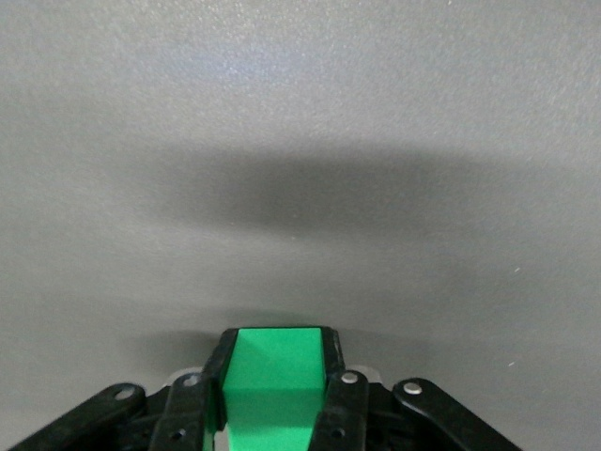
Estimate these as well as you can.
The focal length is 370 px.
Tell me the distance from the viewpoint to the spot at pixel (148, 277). 14.5 cm or so.
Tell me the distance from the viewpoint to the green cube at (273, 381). 12.4 cm or so.
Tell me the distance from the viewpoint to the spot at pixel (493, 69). 12.1 cm or so.
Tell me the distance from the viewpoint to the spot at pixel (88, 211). 13.6 cm or so.
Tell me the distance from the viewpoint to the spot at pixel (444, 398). 10.4 cm or so.
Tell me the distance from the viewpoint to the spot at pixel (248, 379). 12.6 cm or so.
